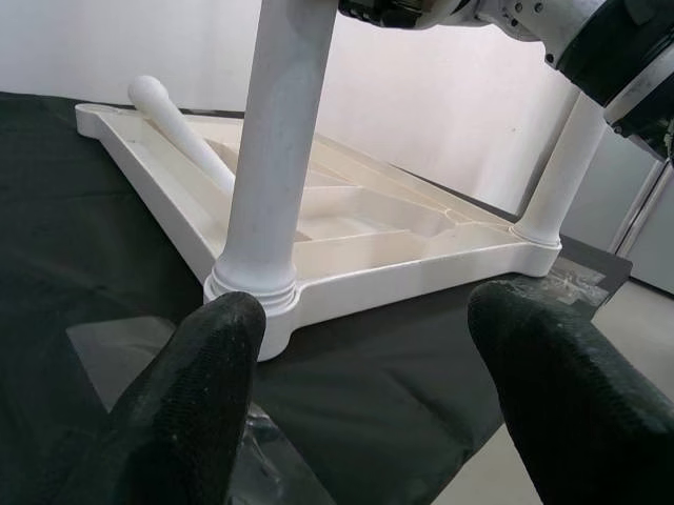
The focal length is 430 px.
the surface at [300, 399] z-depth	23.9 centimetres
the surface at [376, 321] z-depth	32.7 centimetres
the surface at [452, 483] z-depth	22.2 centimetres
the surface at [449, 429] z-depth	24.4 centimetres
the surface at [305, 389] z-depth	24.7 centimetres
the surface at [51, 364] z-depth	21.8 centimetres
